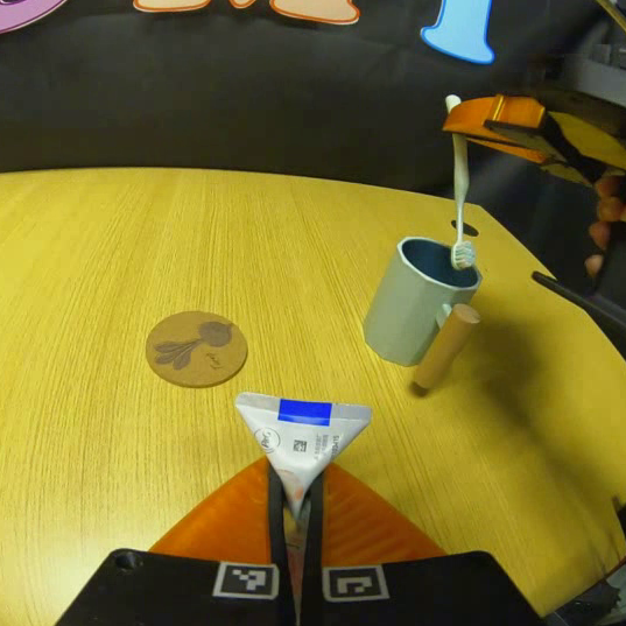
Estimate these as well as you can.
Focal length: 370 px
<question>so where's the toothpaste relative to the camera? x, y, z please, in m, axes x right, y up, z backward.</question>
<answer>[0.002, -0.049, -0.129]</answer>
